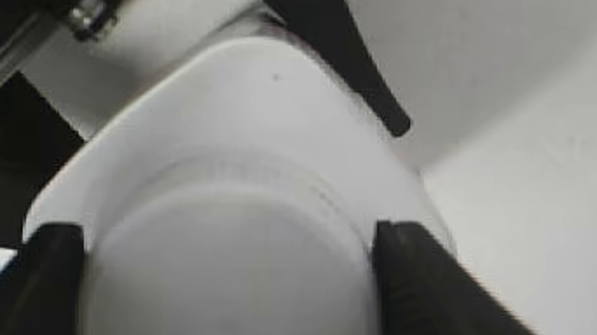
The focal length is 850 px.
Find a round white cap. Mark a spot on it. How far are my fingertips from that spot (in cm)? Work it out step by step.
Where the fingertips would meet: pixel (232, 290), depth ≈ 12.1 cm
Round white cap: pixel (226, 327), depth ≈ 10.2 cm
Ahead = object depth − fingertip depth = 10.2 − 12.1 = -1.9 cm
Right of the fingertips ≈ -0.1 cm
Down from the fingertips ≈ 0.0 cm
Distance = √(ahead² + right² + down²) = √((-1.9)² + (-0.1)² + 0.0²) = 1.9 cm
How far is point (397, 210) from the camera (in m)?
0.120
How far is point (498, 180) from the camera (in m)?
0.214
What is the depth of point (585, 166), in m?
0.211
